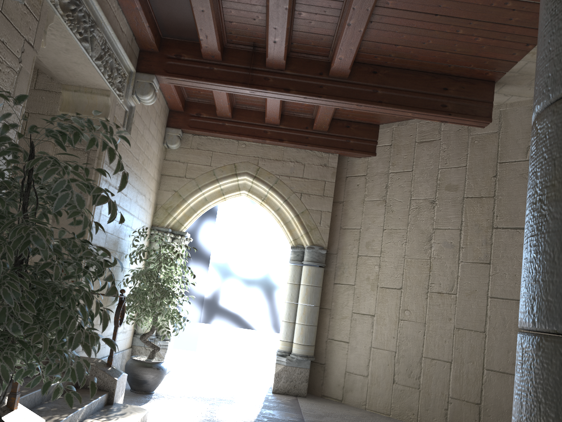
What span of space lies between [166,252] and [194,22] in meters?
2.17

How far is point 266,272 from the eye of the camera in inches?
309

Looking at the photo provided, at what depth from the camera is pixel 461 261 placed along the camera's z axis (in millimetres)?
5136

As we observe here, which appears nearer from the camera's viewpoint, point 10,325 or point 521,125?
point 10,325

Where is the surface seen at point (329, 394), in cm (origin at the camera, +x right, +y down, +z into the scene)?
(57, 215, 584)

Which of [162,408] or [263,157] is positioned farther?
[263,157]

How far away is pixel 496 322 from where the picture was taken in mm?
4768

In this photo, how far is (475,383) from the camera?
476 centimetres

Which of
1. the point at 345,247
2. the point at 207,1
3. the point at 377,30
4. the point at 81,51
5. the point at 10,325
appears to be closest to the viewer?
the point at 10,325

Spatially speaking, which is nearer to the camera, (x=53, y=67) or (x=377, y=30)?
(x=53, y=67)

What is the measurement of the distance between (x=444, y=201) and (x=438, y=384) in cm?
190

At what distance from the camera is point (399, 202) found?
228 inches

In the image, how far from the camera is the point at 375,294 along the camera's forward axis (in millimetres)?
5715

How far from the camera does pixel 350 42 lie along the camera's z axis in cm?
409

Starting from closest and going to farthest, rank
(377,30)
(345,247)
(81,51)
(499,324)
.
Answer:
1. (81,51)
2. (377,30)
3. (499,324)
4. (345,247)

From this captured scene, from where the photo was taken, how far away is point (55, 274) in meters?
1.56

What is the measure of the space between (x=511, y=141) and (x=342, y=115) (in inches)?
75.3

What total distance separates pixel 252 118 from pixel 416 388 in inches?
141

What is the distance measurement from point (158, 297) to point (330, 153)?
2756mm

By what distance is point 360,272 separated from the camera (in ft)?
19.4

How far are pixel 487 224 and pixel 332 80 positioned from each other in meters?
2.11

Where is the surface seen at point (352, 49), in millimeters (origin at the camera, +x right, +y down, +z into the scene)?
(585, -1319, 4176)

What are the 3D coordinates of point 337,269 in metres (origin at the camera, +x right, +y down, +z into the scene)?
(0.70, 0.72, 6.16)
